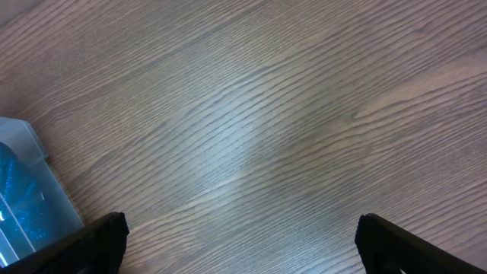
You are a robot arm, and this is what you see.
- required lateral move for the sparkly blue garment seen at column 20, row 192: left
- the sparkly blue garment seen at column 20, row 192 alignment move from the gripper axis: 11.3 inches to the left, 5.0 inches down
